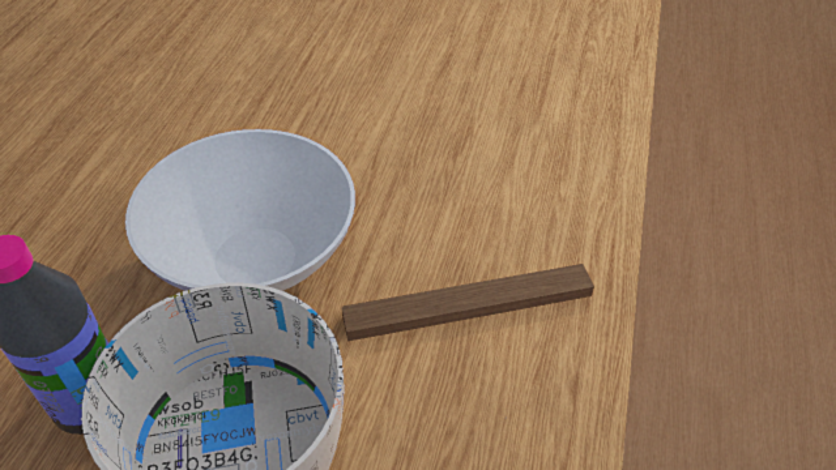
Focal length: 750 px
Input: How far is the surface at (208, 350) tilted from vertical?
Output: 11 degrees
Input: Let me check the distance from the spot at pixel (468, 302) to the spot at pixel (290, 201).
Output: 8.0 in
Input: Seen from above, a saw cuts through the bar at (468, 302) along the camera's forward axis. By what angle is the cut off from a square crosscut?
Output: 13 degrees
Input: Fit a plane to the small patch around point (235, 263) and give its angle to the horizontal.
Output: 0 degrees
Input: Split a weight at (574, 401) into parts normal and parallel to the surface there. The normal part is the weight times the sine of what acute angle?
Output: 90 degrees
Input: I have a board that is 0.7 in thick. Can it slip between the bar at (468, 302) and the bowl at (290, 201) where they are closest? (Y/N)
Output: Y
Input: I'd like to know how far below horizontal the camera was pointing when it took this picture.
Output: 48 degrees
